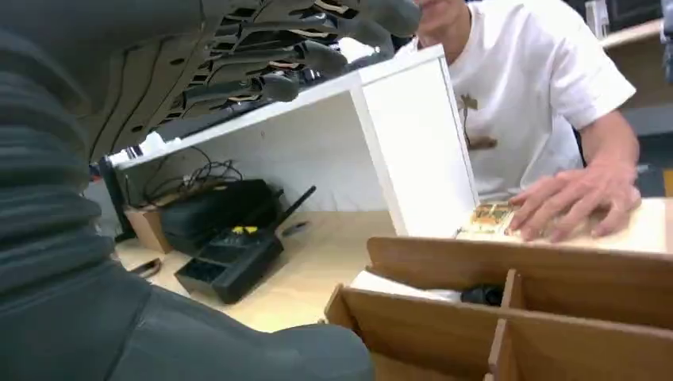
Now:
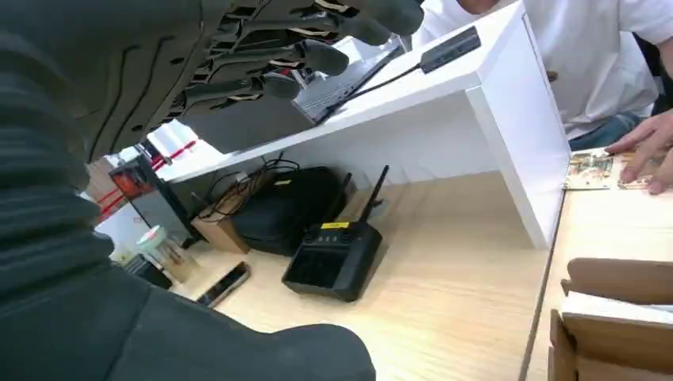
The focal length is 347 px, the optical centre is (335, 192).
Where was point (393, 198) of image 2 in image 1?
[316, 222]
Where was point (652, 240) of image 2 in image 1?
hidden
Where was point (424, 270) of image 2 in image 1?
[307, 284]
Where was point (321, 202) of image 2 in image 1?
[245, 210]
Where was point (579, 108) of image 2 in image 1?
[516, 180]
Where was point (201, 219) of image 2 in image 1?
[135, 209]
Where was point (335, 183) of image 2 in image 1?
[265, 196]
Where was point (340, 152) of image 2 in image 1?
[281, 168]
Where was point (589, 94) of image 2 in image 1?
[524, 168]
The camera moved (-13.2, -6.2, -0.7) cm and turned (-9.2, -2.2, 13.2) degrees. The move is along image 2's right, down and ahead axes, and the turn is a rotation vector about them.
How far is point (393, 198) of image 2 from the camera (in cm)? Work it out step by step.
Match in image 1: (316, 222)
Lens distortion: small
Corrected for the turn = (316, 222) rotated by (9.2, 2.2, -13.2) degrees = (330, 169)
Shift in x = 330 - 393 = -63 px
Pixels from centre = 330 - 335 = -5 px
Depth = (focal length × move right - pixels from centre × move ahead) / shift = (347 × (-13.2) - (-5) × (-0.7)) / (-63) = (-4580.4 - 3.5) / (-63) = -4583.9 / (-63) = 72.8 cm
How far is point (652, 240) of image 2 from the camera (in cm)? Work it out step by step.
Match in image 1: hidden, so can't triangulate
Estimated depth ≈ 36.4 cm
